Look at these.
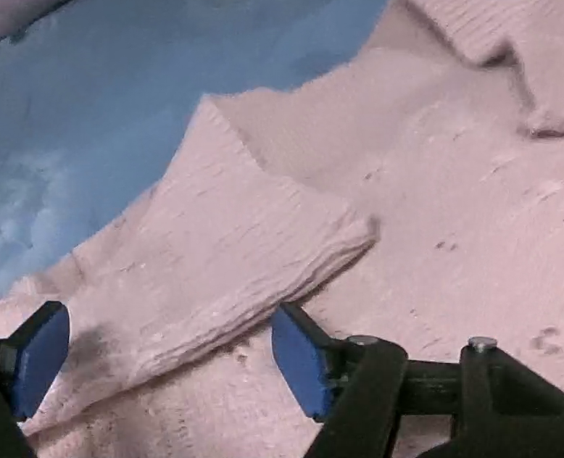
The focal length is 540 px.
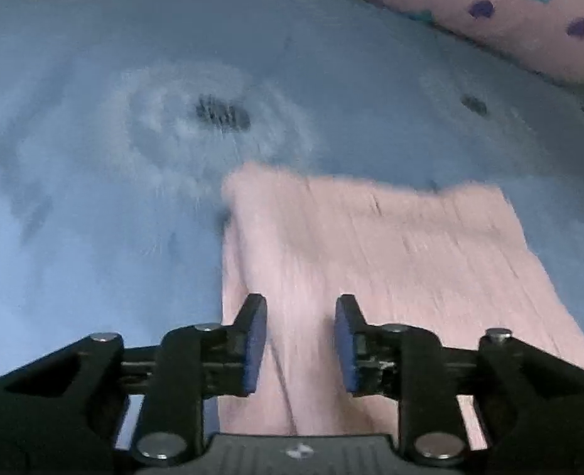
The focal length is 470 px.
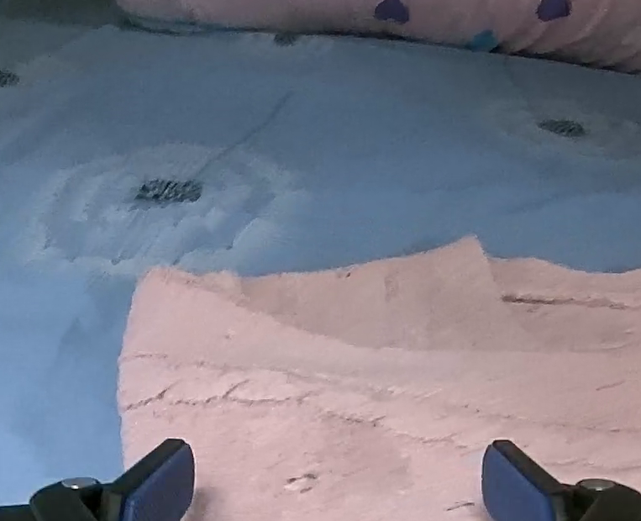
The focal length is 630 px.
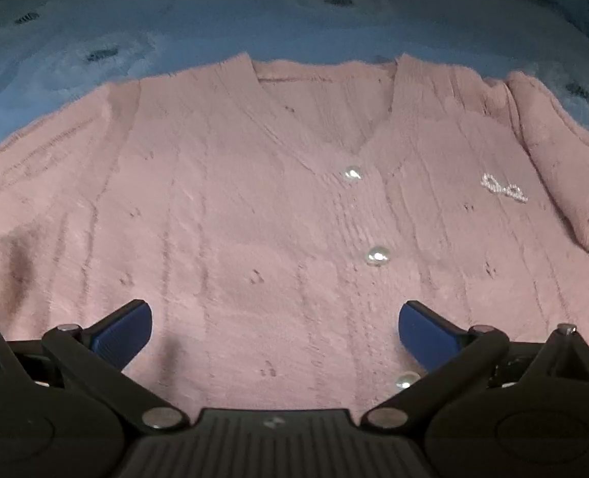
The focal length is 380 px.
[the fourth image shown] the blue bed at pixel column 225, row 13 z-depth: 0.45 m
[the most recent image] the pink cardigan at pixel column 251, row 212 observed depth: 0.22 m
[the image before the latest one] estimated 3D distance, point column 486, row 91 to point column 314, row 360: 0.47 m
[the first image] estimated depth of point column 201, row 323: 0.17 m
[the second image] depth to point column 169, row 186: 0.30 m
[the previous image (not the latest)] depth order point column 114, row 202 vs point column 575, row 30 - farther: point column 575, row 30
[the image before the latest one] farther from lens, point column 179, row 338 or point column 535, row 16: point column 535, row 16
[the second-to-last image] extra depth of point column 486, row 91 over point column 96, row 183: 0.20 m
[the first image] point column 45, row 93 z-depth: 0.46 m
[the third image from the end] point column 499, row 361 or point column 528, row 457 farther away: point column 499, row 361
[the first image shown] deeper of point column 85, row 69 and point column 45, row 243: point column 85, row 69
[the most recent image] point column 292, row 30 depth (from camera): 0.41 m
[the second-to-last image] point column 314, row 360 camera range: 0.22 m
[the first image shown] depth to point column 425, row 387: 0.10 m
